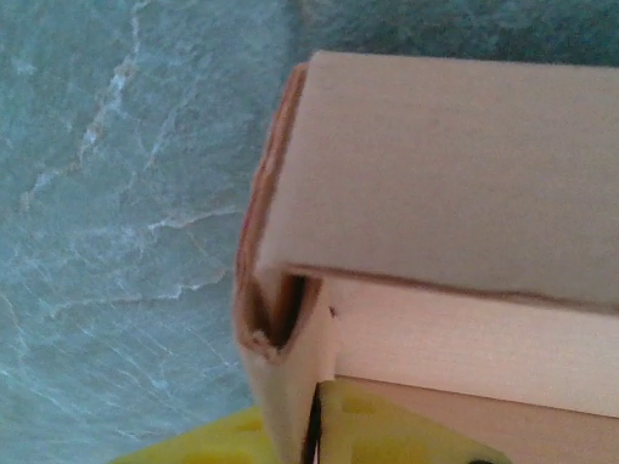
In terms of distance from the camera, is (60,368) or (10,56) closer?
(10,56)

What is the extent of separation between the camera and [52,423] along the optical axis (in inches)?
8.42

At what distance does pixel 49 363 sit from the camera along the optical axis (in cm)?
17.3

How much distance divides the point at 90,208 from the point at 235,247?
1.41 inches

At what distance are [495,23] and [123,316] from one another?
0.402 feet

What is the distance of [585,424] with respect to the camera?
0.432ft

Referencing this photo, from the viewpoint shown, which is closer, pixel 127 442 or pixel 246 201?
pixel 246 201

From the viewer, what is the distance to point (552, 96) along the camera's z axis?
5.9 cm

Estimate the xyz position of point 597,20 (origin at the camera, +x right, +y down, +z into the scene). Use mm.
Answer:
(40, -30, 67)

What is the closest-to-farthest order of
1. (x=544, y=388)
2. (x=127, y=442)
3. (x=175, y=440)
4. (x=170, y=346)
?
(x=175, y=440) → (x=544, y=388) → (x=170, y=346) → (x=127, y=442)

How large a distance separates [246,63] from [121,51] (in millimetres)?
23

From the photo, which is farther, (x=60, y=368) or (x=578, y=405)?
(x=60, y=368)

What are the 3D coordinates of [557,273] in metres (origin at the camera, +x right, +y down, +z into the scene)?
(0.024, 0.004, 0.047)

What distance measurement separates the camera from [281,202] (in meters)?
0.05

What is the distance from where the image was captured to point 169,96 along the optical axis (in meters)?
0.09

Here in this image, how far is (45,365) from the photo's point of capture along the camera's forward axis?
174 millimetres

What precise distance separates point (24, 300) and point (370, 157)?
0.14m

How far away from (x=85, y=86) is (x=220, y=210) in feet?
0.12

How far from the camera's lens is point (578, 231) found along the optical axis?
50 millimetres

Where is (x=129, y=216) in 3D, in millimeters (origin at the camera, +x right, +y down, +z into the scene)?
(-42, -4, 111)

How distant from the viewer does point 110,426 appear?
0.20 meters

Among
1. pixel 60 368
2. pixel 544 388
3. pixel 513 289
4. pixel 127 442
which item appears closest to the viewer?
pixel 513 289

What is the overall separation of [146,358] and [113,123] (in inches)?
3.57
